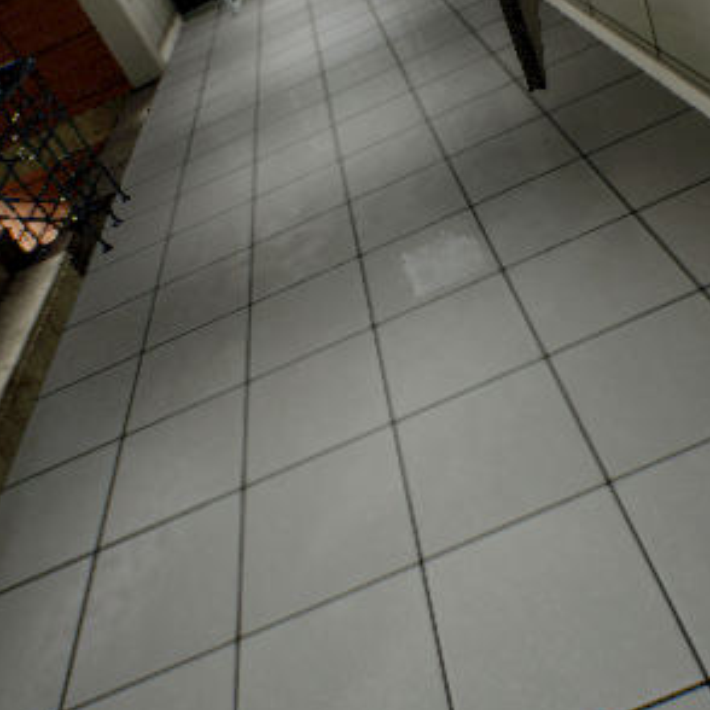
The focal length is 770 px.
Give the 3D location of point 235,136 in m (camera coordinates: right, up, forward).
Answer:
(-0.75, 1.43, 4.91)

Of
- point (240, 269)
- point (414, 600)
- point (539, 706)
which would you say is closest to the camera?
point (539, 706)

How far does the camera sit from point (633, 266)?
2392 mm

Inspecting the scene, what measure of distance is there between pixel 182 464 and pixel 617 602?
1.51 m

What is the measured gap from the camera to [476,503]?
204 centimetres

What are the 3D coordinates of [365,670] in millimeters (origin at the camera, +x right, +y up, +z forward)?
(37, -689, 1864)

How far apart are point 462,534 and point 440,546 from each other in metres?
0.06

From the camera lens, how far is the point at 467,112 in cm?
373

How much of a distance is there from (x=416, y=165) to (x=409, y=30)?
2.04m

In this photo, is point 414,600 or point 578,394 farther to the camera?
point 578,394

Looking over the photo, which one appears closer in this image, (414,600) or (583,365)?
(414,600)

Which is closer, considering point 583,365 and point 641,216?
point 583,365

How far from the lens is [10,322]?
3.73 m

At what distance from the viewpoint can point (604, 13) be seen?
11.5 ft

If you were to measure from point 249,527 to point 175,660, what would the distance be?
1.24 feet

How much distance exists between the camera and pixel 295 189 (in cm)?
392

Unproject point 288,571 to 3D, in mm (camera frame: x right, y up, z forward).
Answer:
(-162, -550, 2169)

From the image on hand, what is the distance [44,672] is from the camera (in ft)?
7.59

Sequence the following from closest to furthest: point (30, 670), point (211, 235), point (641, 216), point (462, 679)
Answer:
1. point (462, 679)
2. point (30, 670)
3. point (641, 216)
4. point (211, 235)

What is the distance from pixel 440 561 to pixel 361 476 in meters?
0.40

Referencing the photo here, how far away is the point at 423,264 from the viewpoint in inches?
115

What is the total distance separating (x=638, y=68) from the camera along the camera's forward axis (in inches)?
130

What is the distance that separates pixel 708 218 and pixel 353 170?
189 cm
